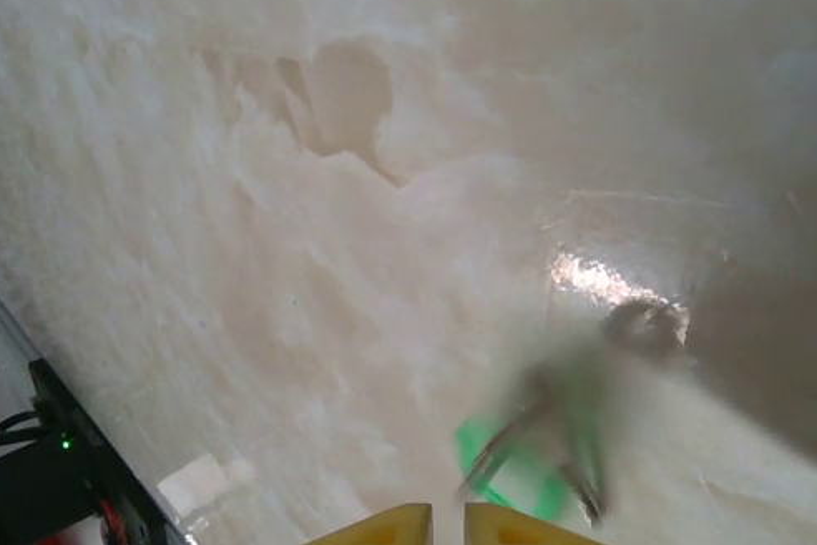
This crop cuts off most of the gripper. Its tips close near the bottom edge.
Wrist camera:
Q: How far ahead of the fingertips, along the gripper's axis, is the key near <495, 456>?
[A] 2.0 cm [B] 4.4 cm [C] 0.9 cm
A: B
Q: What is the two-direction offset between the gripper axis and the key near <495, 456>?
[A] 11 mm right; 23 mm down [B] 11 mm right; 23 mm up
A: A
